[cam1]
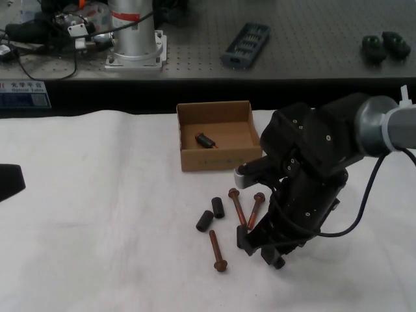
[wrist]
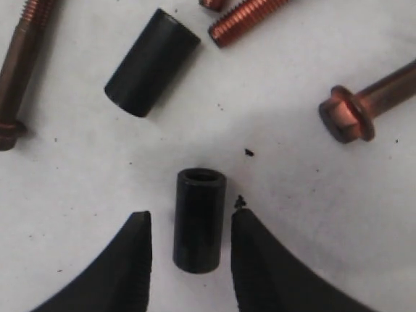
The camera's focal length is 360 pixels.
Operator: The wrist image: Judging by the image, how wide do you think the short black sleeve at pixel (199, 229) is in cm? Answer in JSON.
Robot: {"estimate_cm": 1.7}
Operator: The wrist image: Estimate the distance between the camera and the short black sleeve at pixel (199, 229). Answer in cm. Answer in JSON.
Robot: {"estimate_cm": 12.5}
